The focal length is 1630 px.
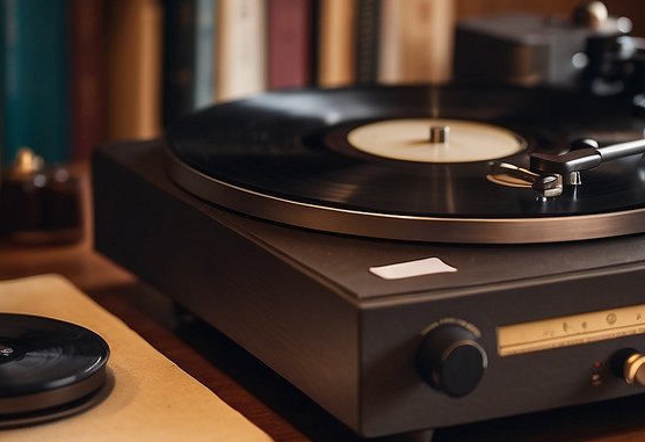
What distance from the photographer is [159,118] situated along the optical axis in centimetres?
162

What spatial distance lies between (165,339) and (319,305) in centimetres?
27

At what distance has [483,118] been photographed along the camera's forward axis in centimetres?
127

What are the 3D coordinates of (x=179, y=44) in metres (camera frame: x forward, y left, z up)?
(1.59, 0.14, 0.17)

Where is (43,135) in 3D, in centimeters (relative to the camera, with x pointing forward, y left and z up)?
(157, 27, 8)

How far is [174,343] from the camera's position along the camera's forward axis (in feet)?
3.83

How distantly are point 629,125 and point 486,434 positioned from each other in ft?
1.06

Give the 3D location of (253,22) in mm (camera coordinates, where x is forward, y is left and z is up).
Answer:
(1621, 69, 197)

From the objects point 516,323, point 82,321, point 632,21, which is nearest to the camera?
point 516,323

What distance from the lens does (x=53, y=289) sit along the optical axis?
1.18 meters

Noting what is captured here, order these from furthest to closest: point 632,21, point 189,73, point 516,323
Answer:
point 632,21 → point 189,73 → point 516,323

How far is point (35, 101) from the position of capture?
5.12 feet

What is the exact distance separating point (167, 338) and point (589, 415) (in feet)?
1.05

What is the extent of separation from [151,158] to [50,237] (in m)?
0.22

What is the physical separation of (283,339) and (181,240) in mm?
159

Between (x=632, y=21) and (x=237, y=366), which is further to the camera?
(x=632, y=21)

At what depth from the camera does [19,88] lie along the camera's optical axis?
60.8 inches

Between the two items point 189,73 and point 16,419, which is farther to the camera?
point 189,73

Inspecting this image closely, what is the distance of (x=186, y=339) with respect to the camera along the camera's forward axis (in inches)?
46.1

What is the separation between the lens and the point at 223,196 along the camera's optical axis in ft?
3.47

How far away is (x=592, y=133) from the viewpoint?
1188mm

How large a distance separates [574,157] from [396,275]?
0.16 m

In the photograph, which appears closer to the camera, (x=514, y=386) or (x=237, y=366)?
(x=514, y=386)
